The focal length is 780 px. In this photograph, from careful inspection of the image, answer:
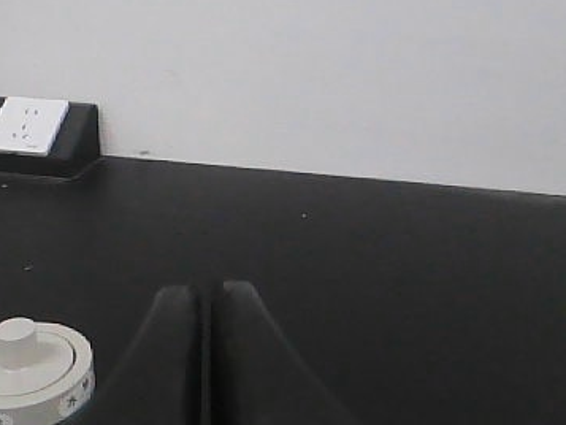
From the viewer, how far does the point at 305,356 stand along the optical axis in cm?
59.7

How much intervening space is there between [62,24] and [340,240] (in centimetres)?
43.9

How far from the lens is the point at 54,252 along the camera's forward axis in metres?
0.73

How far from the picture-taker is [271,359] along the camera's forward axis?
0.311 feet

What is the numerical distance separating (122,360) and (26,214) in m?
0.76

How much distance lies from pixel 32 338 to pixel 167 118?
56.0 cm

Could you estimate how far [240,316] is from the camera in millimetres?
107

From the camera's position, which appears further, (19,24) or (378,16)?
(19,24)

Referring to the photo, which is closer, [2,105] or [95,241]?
[95,241]

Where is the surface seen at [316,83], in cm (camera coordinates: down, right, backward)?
(-14.9, 3.9, -90.0)

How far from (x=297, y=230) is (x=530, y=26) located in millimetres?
324

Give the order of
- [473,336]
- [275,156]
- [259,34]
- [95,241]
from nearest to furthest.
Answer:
[473,336], [95,241], [259,34], [275,156]

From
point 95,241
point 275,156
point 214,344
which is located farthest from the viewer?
point 275,156

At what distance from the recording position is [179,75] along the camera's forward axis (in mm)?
925

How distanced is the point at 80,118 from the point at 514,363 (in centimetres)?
57.7

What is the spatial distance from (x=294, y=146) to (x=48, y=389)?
568 mm

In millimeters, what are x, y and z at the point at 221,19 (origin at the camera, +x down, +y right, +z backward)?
(-223, -70, -888)

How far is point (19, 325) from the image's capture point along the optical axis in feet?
1.40

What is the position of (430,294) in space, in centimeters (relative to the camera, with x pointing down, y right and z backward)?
(6.8, 12.4, -68.9)

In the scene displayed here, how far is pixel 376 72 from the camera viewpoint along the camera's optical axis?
2.894ft

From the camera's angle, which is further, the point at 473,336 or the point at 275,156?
the point at 275,156

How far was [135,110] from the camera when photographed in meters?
0.95

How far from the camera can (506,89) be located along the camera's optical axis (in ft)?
2.84
